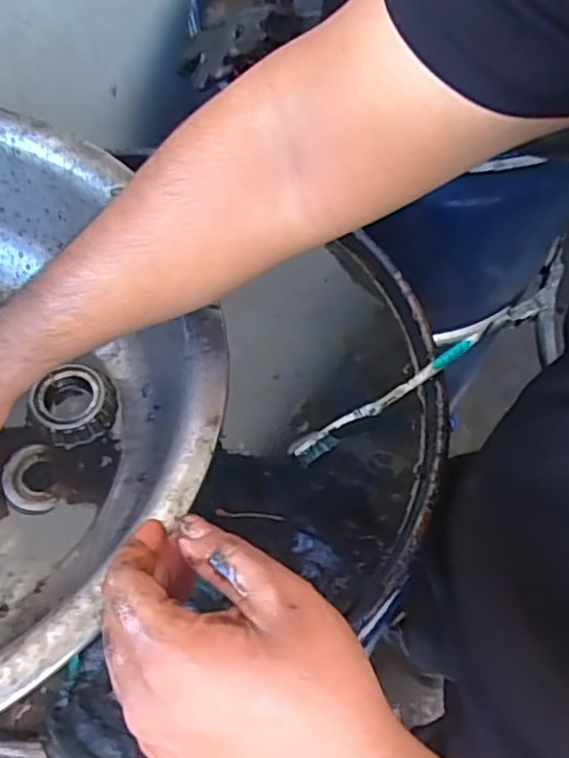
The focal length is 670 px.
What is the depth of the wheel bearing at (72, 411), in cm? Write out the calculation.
Endpoints: (27, 406), (117, 406)
True span: about 7.2 cm
Span in the image = 117 - 27 = 90 px
Depth = focal length * true span / span in the image = 670 * 7.2 / 90 = 53.6 cm
